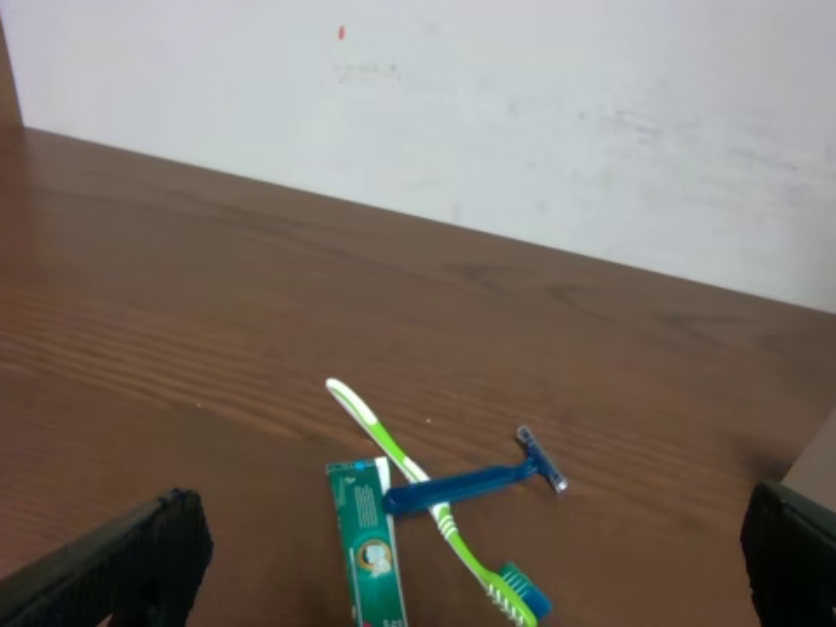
**How far must the jaws travel forward to reach the level of the green toothbrush at [498, 584]?**
108 mm

**For alignment with the green toothpaste box at [359, 478], would you move the gripper left or right?**
left

**For the next grasp on the blue razor at [410, 498], shift left or shift right?**
left

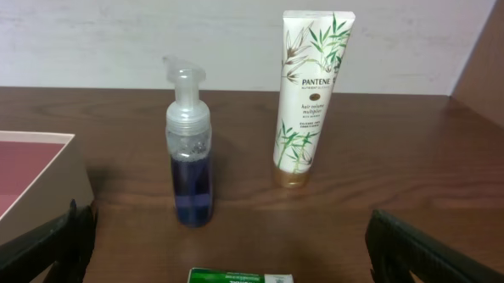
**How far must the jaws travel forward to reach the level of the white Pantene tube at [316, 30]?**
214 mm

**For alignment with the white Pantene tube at [316, 30], would you move the gripper left or right?**
right

**For the next grasp on the bottle at [187, 112], shift left or shift right?**
left

